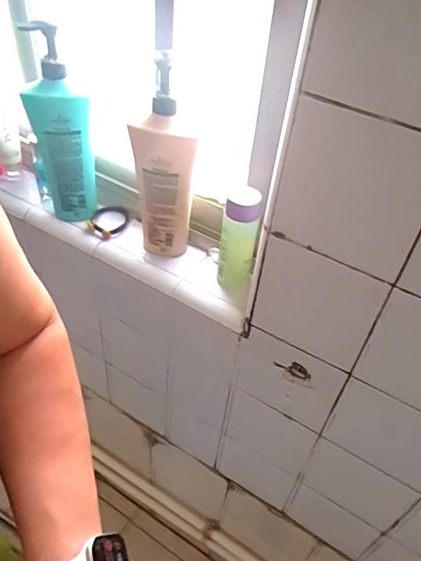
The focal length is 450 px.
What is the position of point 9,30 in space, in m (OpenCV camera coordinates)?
(-0.309, -0.385, 0.710)

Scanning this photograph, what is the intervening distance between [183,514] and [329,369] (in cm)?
71.0

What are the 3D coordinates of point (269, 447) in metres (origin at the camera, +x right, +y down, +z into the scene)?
(0.098, 0.280, 0.746)

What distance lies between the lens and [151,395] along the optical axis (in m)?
0.867

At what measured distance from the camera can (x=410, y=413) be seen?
0.531 meters

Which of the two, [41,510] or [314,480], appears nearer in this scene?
[41,510]

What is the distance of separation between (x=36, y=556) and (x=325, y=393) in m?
0.392

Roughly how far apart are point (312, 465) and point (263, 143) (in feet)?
1.629

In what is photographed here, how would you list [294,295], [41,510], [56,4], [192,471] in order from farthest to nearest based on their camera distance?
[192,471], [56,4], [294,295], [41,510]

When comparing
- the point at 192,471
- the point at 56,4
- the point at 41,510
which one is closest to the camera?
the point at 41,510

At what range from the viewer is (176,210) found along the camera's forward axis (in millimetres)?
641

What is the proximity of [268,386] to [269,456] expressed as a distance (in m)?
0.182

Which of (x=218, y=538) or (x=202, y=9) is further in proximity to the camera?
(x=218, y=538)

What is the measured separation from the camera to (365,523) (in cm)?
71.4

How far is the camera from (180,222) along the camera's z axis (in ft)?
2.165

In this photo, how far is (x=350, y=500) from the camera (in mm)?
703

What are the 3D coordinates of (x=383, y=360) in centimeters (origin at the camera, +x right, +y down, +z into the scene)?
(19.9, 9.2, 51.4)

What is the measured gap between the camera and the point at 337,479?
690mm

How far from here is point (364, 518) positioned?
70.7 centimetres

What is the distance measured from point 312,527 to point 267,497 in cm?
9.3

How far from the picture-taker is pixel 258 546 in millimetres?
1000

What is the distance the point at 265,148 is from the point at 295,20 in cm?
15.5

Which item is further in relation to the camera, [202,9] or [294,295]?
[202,9]
